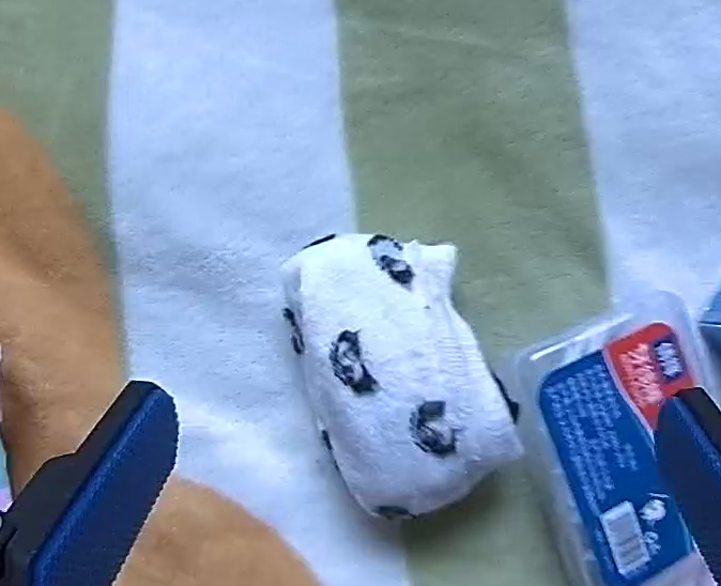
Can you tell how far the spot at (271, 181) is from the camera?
The spot at (271, 181) sits 17.1 cm from the camera.
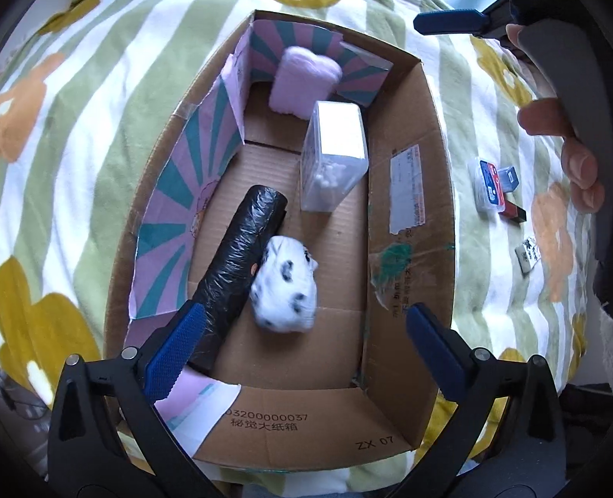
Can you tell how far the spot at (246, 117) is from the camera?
The spot at (246, 117) sits 20.1 cm from the camera.
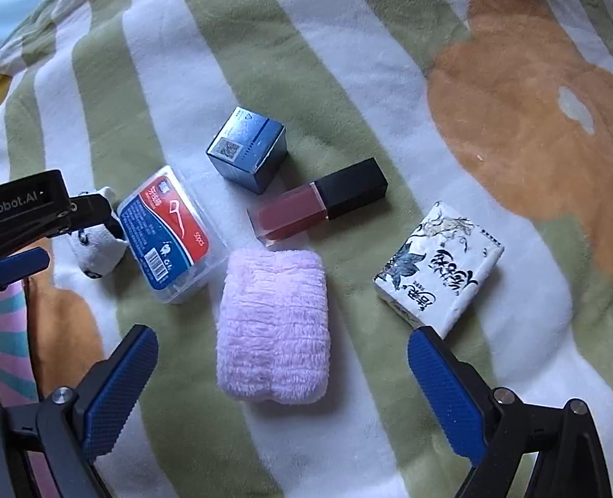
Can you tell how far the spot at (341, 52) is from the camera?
The spot at (341, 52) sits 19.3 cm from the camera.
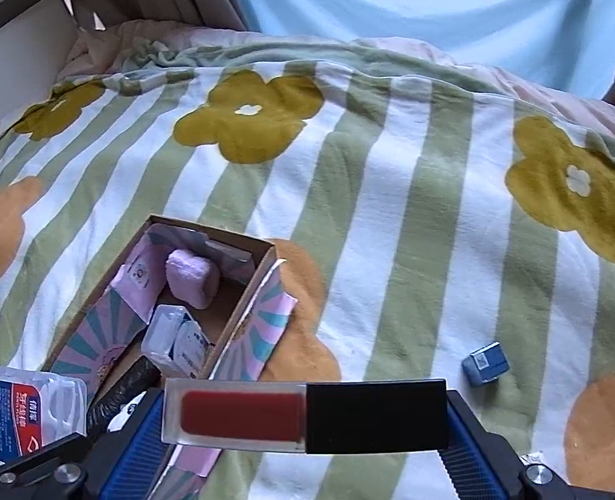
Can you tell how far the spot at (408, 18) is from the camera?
The spot at (408, 18) sits 83.7 cm from the camera.
